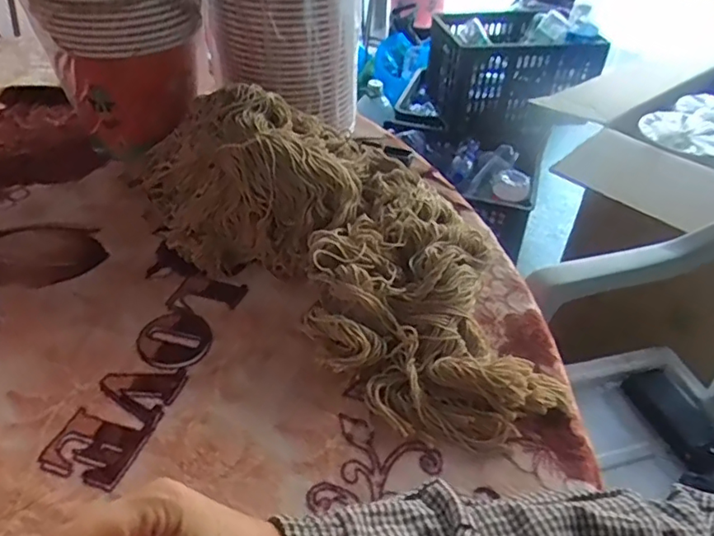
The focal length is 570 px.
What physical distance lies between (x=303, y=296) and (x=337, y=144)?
174mm

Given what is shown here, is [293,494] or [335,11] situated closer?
[293,494]

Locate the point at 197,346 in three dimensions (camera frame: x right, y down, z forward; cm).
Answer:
(-12.9, 6.4, 45.9)

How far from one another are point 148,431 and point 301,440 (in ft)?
0.36

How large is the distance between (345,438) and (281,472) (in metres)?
0.05

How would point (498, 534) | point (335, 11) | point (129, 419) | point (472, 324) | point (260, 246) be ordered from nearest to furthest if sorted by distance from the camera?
point (498, 534) < point (129, 419) < point (472, 324) < point (260, 246) < point (335, 11)

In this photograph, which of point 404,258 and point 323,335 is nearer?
point 323,335

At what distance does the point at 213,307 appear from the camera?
49.2cm

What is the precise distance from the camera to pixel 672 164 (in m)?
1.02

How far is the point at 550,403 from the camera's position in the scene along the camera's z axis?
41.6 centimetres

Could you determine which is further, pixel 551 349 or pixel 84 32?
pixel 84 32

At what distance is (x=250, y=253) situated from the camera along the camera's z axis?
20.63 inches

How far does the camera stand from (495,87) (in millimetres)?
1518

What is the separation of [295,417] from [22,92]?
0.63 meters

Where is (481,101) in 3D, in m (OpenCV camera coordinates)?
(0.335, -0.446, 1.525)

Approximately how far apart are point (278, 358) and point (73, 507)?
0.17m

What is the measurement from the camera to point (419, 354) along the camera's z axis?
44.2cm

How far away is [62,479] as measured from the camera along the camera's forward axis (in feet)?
1.23

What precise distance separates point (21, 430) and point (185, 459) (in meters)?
0.12

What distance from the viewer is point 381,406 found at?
1.347 ft

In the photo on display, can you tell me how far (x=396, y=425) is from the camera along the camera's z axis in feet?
1.32

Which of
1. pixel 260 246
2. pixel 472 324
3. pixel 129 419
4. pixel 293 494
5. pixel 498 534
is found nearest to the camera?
pixel 498 534

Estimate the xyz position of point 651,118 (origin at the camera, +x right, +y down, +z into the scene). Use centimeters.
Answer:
(54.3, -27.6, 104.6)
